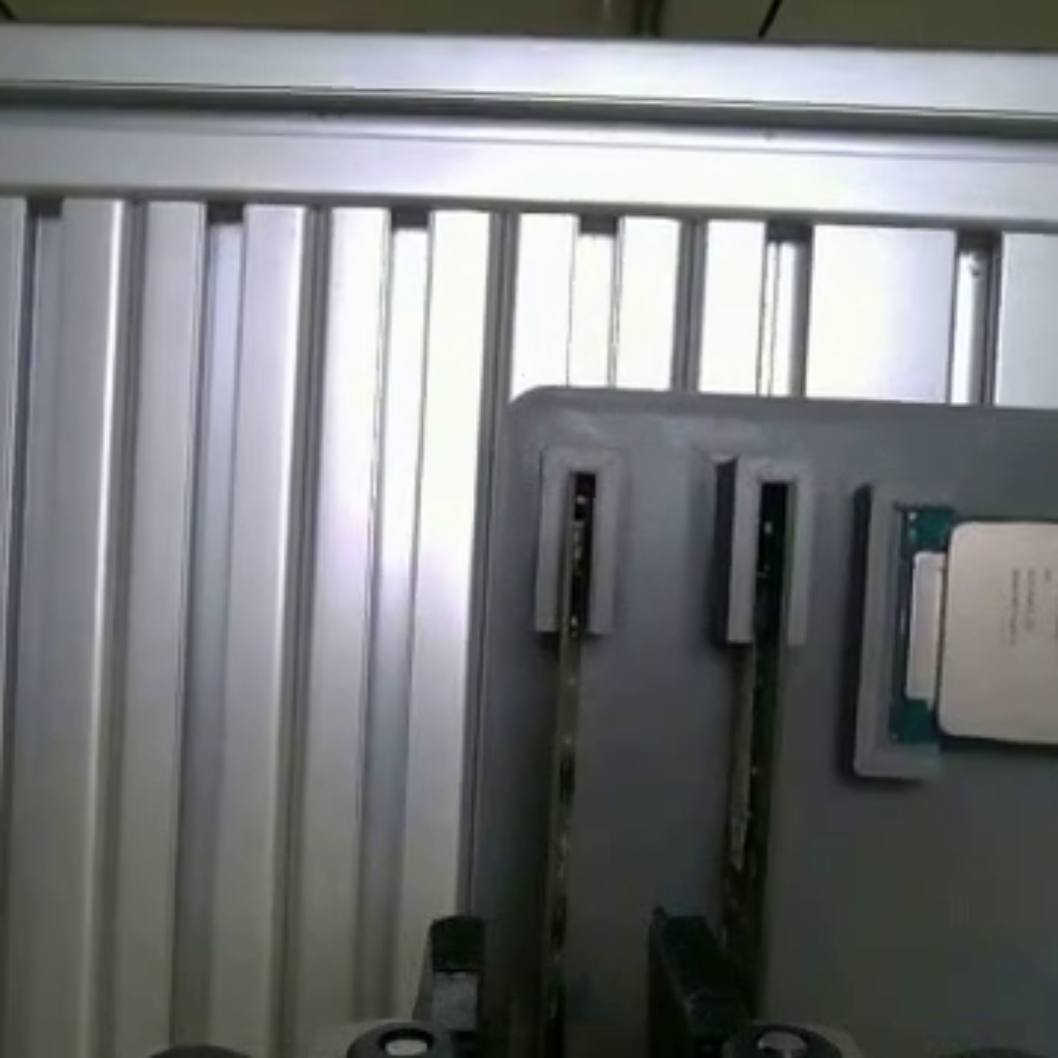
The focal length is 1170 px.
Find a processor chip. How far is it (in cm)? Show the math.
Position in the image: (1044, 600)
Edge pixels: (1033, 741), (1050, 522)
Size in the image = sqrt((1050 - 1033)**2 + (741 - 522)**2) = 220 px
True size ~ 4.2 cm
Distance = focal length * true size / size in the image = 1170 * 4.2 / 220 = 22.3 cm
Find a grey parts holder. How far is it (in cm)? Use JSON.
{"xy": [991, 902], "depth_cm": 23.7}
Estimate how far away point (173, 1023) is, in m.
0.25
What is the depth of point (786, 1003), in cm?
23.9
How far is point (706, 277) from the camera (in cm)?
24.5
